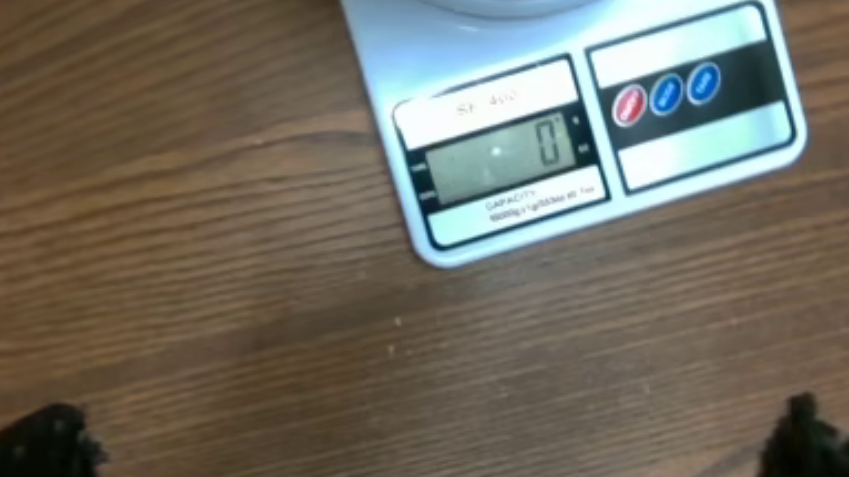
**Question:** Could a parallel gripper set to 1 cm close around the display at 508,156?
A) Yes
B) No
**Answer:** B

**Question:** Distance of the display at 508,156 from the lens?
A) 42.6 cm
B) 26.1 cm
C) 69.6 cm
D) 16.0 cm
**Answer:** B

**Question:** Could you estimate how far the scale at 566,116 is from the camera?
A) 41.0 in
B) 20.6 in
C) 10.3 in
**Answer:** C

